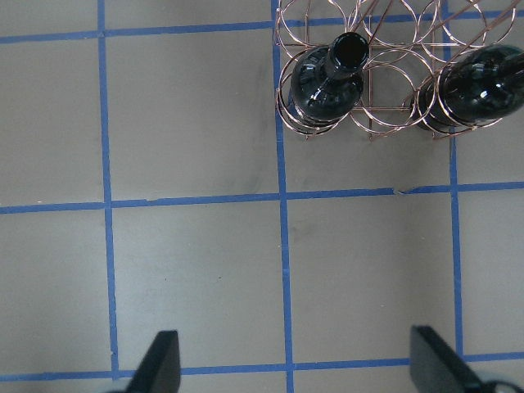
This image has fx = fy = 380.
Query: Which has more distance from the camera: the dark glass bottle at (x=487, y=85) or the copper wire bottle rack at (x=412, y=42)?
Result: copper wire bottle rack
